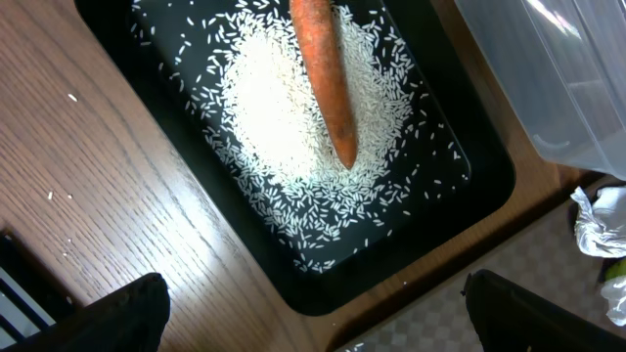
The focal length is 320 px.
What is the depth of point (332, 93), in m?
0.221
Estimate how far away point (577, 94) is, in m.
0.185
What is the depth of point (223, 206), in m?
0.231
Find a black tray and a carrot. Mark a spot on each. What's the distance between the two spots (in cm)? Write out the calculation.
Black tray: at (314, 292), depth ≈ 25.1 cm
Carrot: at (314, 37), depth ≈ 20.7 cm
Offset across the image ≈ 18.3 cm
Depth offset = 25.1 - 20.7 = 4.4 cm
Total distance = sqrt(offset across the image^2 + depth offset^2) = sqrt(18.3^2 + 4.4^2) = 18.8 cm
